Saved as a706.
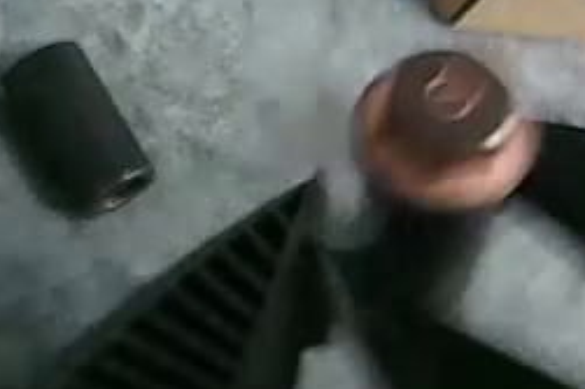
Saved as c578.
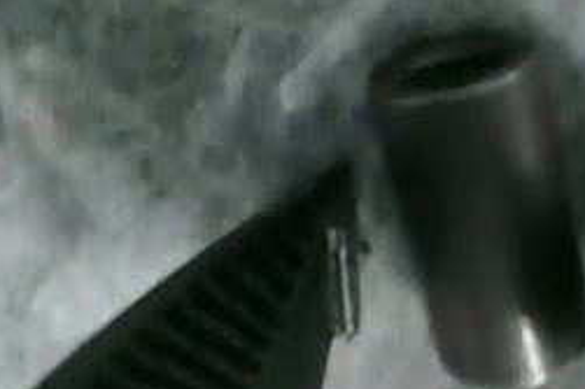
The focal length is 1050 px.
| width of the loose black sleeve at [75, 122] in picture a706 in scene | 2.2 centimetres |
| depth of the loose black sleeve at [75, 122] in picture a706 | 20.6 centimetres |
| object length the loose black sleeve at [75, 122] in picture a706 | 3.6 centimetres |
